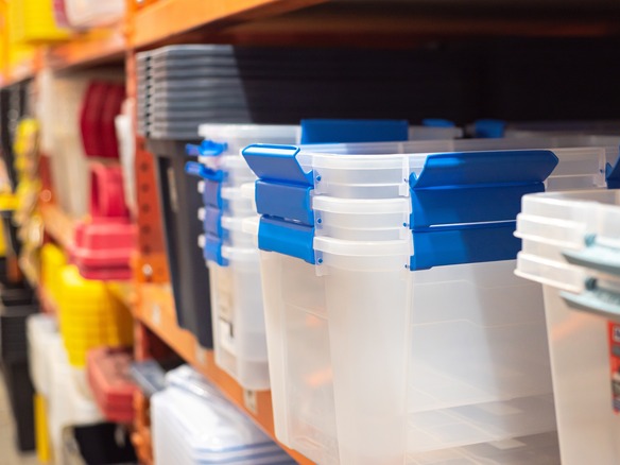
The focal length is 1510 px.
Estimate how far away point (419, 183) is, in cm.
163.3
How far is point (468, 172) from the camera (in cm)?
164.8
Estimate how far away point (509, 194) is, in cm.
168.5
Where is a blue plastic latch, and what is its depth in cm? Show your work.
Pixel: (484, 168)
Opposite edges: (411, 174), (556, 162)
Apparent size = √((556 - 411)² + (174 - 162)²) = 145 px
Physical size ≈ 16.0 cm
Depth = focal length × physical size / apparent size = 1510 × 16.0 / 145 = 166.6 cm
